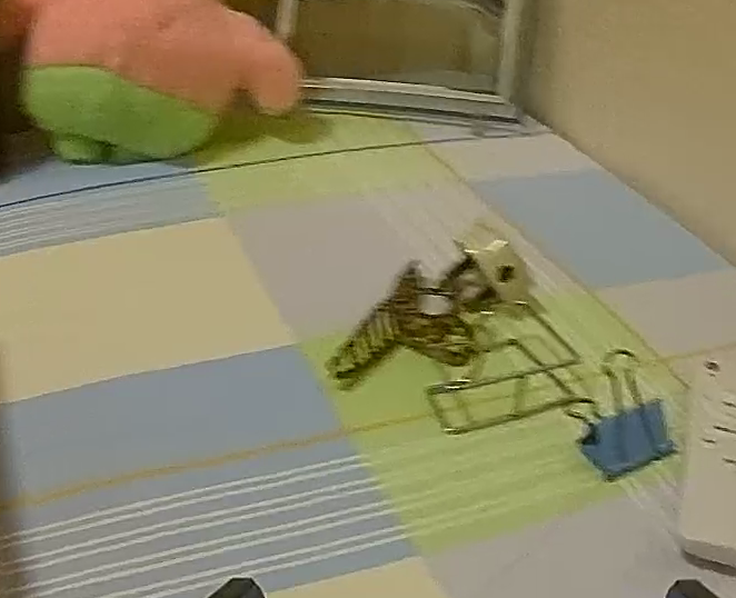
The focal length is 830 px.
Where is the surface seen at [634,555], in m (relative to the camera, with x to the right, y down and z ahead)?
(0.105, 0.101, 0.308)

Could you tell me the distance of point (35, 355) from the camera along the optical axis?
40.4 cm

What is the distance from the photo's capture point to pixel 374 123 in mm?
652

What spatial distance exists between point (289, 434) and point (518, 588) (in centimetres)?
12.4

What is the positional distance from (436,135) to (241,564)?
425 millimetres

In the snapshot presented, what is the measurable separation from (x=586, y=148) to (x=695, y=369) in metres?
0.290

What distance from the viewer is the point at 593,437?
1.146 feet

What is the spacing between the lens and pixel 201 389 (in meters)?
0.386

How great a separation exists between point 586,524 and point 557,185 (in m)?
0.316

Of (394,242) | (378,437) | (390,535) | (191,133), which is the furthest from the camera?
(191,133)

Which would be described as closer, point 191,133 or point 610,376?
point 610,376

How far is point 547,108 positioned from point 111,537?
1.684 ft

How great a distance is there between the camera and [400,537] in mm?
315

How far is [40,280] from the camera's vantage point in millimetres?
463

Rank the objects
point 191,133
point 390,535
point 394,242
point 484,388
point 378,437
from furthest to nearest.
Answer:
point 191,133
point 394,242
point 484,388
point 378,437
point 390,535

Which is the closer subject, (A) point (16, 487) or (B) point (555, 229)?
(A) point (16, 487)

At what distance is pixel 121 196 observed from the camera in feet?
1.801

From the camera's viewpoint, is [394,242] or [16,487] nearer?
[16,487]

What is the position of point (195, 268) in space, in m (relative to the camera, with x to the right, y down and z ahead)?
(-0.100, -0.019, 0.474)

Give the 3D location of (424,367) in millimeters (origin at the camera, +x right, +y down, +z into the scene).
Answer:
(27, 33, 406)

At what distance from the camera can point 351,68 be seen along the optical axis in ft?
2.159

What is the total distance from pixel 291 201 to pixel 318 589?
0.305m

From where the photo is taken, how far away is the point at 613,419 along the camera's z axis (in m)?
0.349
